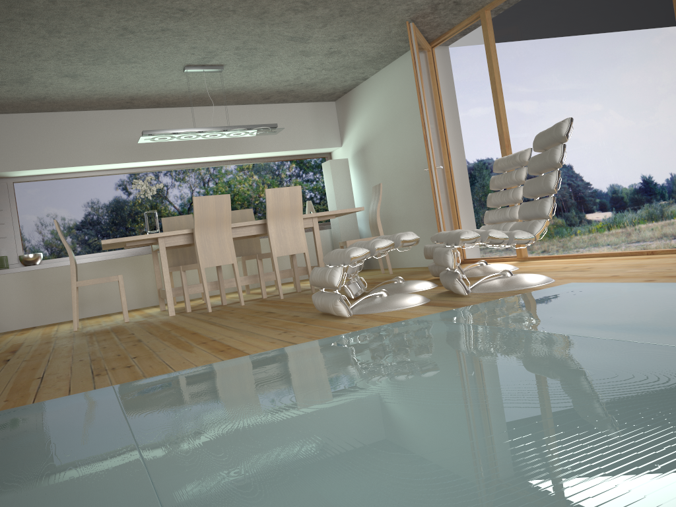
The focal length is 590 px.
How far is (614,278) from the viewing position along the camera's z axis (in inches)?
131

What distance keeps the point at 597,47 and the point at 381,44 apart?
2366mm

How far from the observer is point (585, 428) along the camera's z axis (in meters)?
1.16

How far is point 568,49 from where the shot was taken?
4786 millimetres

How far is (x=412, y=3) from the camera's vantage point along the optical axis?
5.23 meters

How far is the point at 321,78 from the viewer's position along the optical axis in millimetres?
7152

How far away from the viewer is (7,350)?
4.44m

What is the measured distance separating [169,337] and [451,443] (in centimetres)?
283

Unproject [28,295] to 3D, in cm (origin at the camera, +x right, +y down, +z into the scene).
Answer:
(-352, 68, 664)

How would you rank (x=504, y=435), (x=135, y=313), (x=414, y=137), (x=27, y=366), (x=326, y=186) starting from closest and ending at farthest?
(x=504, y=435), (x=27, y=366), (x=135, y=313), (x=414, y=137), (x=326, y=186)

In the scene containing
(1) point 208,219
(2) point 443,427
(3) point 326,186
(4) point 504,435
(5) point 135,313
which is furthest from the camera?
(3) point 326,186

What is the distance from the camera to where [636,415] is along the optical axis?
1190 mm

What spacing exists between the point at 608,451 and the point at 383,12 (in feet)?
16.2

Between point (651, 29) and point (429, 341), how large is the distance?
3.20 m

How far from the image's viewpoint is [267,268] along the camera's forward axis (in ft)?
25.7

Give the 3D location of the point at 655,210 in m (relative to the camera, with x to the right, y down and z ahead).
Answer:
(2.32, -0.18, 4.27)

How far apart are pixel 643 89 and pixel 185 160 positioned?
5408mm

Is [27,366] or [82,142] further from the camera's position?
[82,142]

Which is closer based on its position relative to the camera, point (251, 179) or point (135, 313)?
point (135, 313)

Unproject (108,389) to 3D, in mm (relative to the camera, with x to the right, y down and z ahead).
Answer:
(-903, 603, 2304)

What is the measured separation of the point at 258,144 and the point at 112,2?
3633 mm

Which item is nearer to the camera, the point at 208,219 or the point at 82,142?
the point at 208,219

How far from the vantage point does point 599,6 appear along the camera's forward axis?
4471mm
